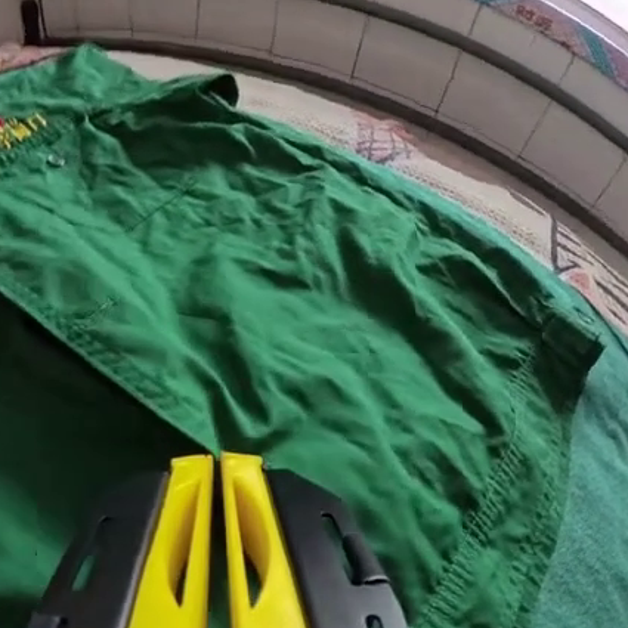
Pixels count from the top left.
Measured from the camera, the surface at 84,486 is 19.9cm away.
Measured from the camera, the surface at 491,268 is 44.4cm away.
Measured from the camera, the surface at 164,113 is 49.7cm away.
